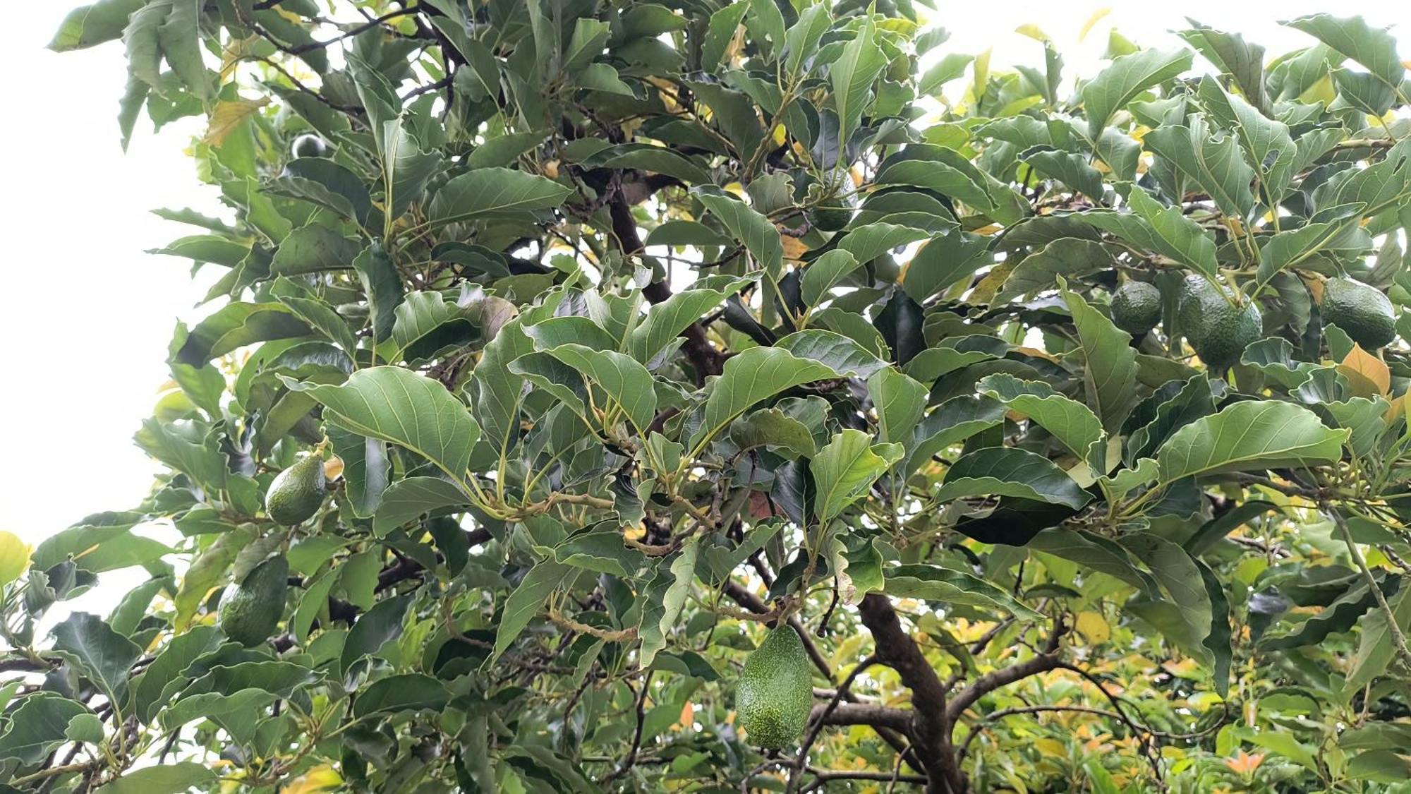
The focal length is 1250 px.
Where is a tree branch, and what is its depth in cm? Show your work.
Pixel: (1006, 675)
Edge pixels: (945, 712), (1065, 630)
Span in pixels = √((1065 - 945)² + (712 - 630)²) = 145 px
Physical span ≈ 19.2 cm
Depth = focal length × physical span / span in pixels = 1250 × 19.2 / 145 = 165.5 cm
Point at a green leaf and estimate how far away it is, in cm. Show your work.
Pixel: (402, 414)
Edge pixels: (285, 380), (474, 444)
Span in pixels = √((474 - 285)² + (444 - 380)²) = 200 px
Physical span ≈ 15.4 cm
Depth = focal length × physical span / span in pixels = 1250 × 15.4 / 200 = 96.2 cm
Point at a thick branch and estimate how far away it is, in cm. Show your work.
Pixel: (920, 688)
Edge pixels: (873, 593), (959, 792)
Span in pixels = √((959 - 873)² + (792 - 593)²) = 217 px
Physical span ≈ 26.9 cm
Depth = focal length × physical span / span in pixels = 1250 × 26.9 / 217 = 155.0 cm
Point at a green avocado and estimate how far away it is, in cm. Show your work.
Pixel: (774, 691)
Edge pixels: (767, 747), (784, 626)
Span in pixels = √((784 - 767)² + (747 - 626)²) = 122 px
Physical span ≈ 10.0 cm
Depth = focal length × physical span / span in pixels = 1250 × 10.0 / 122 = 102.5 cm
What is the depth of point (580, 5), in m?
1.371
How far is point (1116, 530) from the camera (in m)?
1.141
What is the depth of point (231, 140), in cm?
150.9
